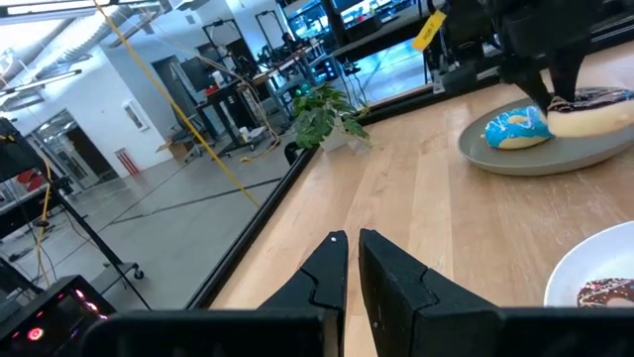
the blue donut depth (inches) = 15.6
